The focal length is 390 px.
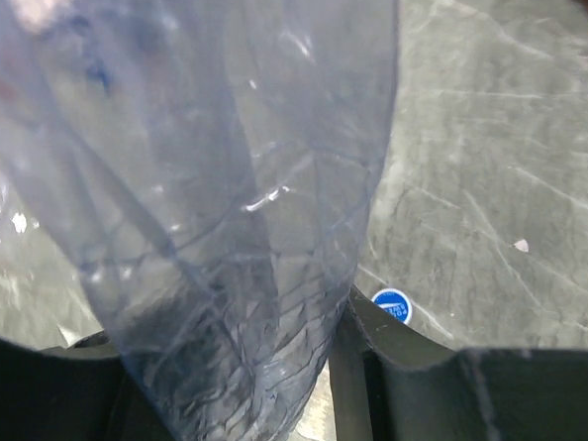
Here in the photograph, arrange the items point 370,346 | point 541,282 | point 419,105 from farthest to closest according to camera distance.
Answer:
point 419,105
point 541,282
point 370,346

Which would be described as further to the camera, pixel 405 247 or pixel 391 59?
pixel 391 59

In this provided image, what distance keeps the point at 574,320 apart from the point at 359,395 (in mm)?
257

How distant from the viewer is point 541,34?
0.306 meters

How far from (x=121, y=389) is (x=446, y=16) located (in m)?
0.374

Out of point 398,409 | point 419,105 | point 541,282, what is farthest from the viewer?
point 419,105

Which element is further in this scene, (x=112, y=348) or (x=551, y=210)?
(x=551, y=210)

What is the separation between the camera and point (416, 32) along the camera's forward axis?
0.335 meters

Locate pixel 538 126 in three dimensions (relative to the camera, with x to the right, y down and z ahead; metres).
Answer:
(0.182, -0.070, 0.289)

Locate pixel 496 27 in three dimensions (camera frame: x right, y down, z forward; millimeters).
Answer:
(166, -158, 317)

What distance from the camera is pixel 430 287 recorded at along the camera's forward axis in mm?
281

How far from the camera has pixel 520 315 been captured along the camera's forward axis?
0.261 meters

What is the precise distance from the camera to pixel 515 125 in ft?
0.963

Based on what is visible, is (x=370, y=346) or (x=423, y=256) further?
(x=423, y=256)

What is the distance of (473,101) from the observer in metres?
0.307

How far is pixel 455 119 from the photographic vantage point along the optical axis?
30.7cm

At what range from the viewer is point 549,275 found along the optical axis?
10.33 inches

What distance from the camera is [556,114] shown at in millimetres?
288

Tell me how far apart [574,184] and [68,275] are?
43.2 cm

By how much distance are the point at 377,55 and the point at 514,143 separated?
13.3 cm

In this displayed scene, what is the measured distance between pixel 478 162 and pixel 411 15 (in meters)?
0.148

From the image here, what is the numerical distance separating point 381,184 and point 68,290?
304mm

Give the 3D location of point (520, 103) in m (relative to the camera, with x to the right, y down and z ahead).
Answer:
(0.173, -0.089, 0.296)
